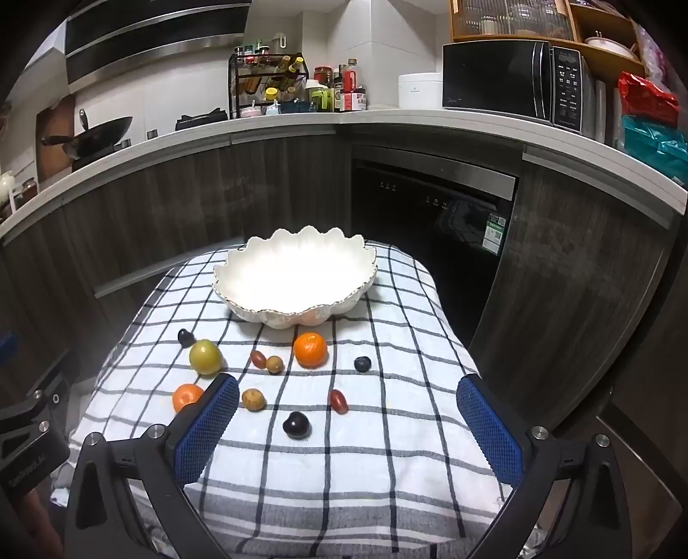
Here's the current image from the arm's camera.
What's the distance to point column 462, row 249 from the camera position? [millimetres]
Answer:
590 mm.
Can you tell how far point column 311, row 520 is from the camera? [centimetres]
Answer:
17.7 cm.
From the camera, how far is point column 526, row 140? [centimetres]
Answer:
32.0 cm.
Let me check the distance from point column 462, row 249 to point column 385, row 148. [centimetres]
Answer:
36.9 cm.
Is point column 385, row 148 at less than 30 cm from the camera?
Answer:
No.
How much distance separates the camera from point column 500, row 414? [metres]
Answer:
0.073 m.
